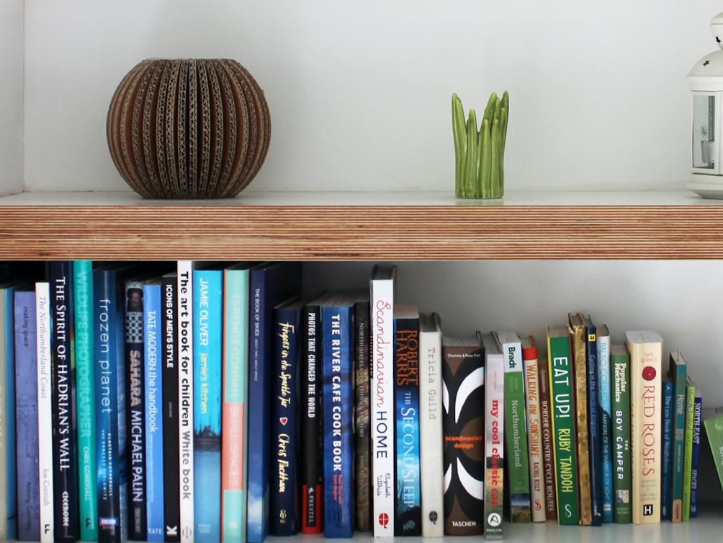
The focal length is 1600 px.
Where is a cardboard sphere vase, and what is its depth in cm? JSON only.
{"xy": [189, 129], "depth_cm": 173.8}
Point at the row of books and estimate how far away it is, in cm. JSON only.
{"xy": [317, 417], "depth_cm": 173.5}
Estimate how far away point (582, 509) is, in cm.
177.1
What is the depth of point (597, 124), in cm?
189.3
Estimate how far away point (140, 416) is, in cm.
173.1
